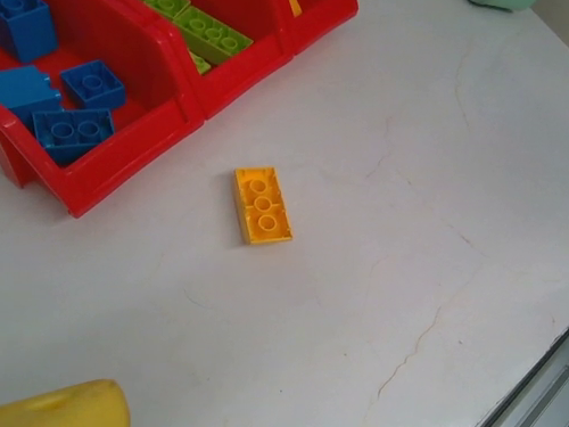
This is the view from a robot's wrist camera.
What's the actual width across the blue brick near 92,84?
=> Measured across, the blue brick near 92,84 comes to 0.036 m.
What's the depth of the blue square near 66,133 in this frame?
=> Seen from the camera, the blue square near 66,133 lies at a depth of 0.306 m.
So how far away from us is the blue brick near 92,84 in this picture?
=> The range from the camera to the blue brick near 92,84 is 0.333 m.
